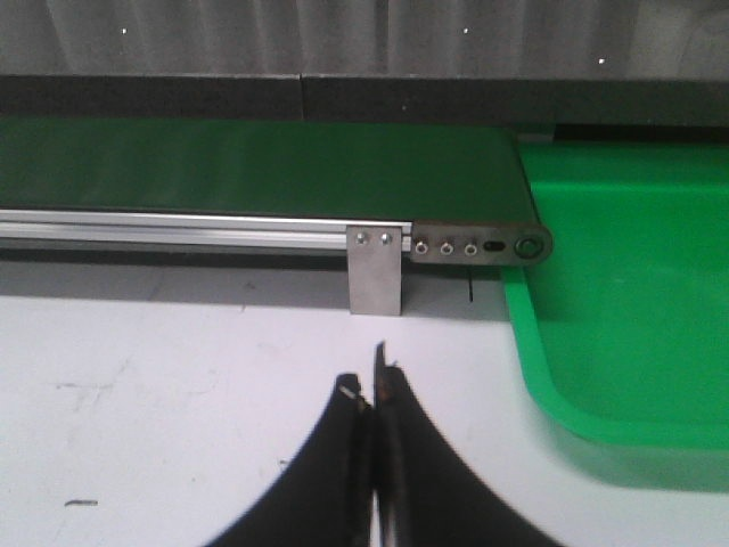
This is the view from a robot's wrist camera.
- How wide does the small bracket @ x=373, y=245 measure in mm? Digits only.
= 32
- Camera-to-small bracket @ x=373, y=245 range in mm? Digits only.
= 338
